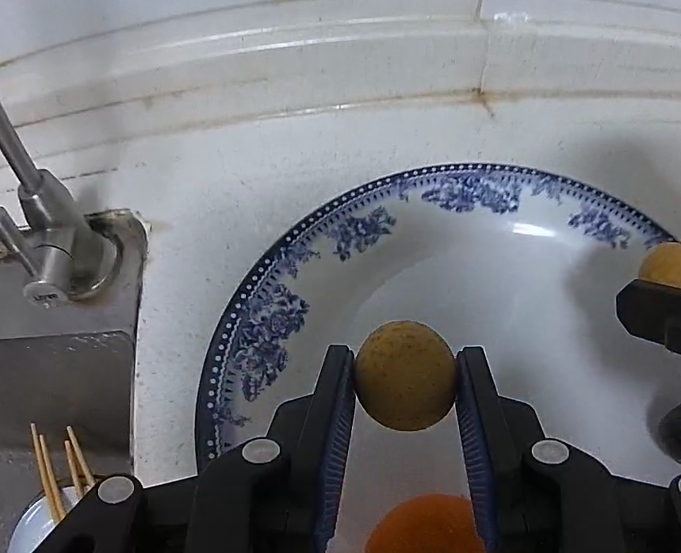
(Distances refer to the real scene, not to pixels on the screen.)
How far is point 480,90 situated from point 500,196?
0.295 feet

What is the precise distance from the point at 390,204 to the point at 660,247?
11.1 cm

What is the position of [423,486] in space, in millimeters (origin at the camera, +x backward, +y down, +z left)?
(-148, 69, -25)

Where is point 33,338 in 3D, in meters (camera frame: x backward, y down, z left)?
(-0.206, 0.033, 0.153)

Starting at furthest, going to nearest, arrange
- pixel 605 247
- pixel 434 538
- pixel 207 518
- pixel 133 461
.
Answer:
pixel 605 247 > pixel 133 461 > pixel 434 538 > pixel 207 518

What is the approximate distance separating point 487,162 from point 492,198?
1.47 inches

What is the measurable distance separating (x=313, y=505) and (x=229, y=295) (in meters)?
0.134

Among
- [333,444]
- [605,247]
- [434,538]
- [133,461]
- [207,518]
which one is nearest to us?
[207,518]

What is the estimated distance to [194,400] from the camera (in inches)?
6.80

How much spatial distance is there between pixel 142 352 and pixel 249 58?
0.494 feet

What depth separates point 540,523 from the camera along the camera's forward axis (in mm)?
64

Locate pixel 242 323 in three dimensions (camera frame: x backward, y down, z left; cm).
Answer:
(-17.4, 1.7, 3.5)

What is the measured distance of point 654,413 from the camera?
15.1 cm

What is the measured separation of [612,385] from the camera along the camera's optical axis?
0.527ft

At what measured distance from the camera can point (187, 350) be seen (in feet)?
0.603

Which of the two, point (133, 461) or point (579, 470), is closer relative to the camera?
point (579, 470)

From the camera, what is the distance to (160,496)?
75mm

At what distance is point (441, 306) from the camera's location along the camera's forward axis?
184 millimetres

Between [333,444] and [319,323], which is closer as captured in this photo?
[333,444]

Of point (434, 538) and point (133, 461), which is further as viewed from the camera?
point (133, 461)

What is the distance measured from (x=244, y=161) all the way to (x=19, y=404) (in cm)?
16.6

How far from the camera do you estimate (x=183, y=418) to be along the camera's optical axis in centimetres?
16.8

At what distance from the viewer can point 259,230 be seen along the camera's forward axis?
21.4 centimetres
